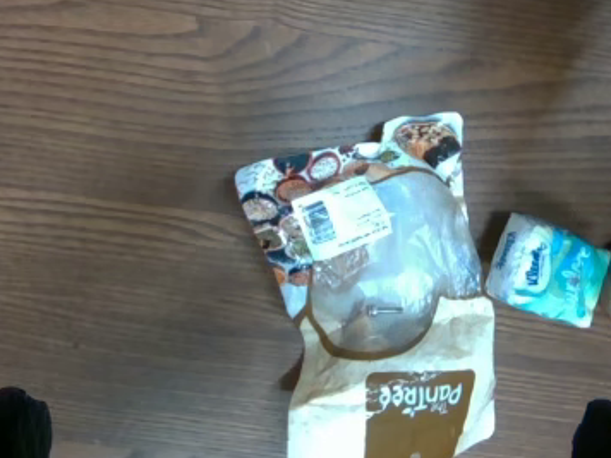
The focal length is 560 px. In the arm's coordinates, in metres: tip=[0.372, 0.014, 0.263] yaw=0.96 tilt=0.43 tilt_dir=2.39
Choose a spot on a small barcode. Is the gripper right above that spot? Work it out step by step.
Small barcode: at (323, 234)
Going straight down, the gripper lands at: (280, 269)
Offset right in the picture ~ 0.024 m
Offset up in the picture ~ 0.022 m
Picture right, in the arm's axes = (cos(yaw), sin(yaw)) = (cos(0.96), sin(0.96)) = (0.574, 0.819)
Picture up, in the arm's axes = (-sin(yaw), cos(yaw)) = (-0.819, 0.574)
Move = offset right * picture right + offset up * picture up = 0.024 * (0.574, 0.819) + 0.022 * (-0.819, 0.574) = (-0.004, 0.032) m
Target = tip + move = (0.372, 0.014) + (-0.004, 0.032) = (0.368, 0.046) m
Length of the move = sqrt((-0.004)**2 + 0.032**2) = 0.032 m
Lined up (within 0.02 m)? 0.032 >= 0.02, so no
